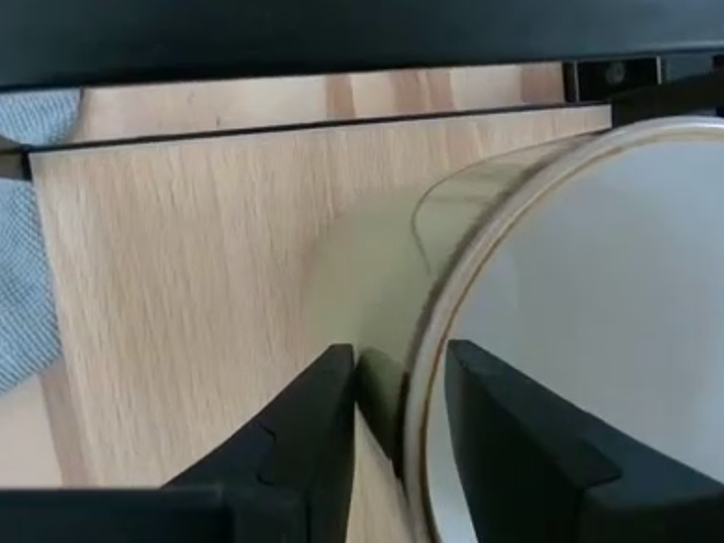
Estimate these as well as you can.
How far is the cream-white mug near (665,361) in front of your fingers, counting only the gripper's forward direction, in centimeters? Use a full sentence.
The forward offset of the cream-white mug near (665,361) from the gripper's fingertips along the approach axis is 3.2cm.
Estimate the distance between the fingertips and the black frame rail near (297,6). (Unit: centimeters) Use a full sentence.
Distance from the claw tips to the black frame rail near (297,6) is estimated at 6.9cm.
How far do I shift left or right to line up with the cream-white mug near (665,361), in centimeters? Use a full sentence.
With respect to the gripper tips, the lateral displacement of the cream-white mug near (665,361) is 6.8cm right.
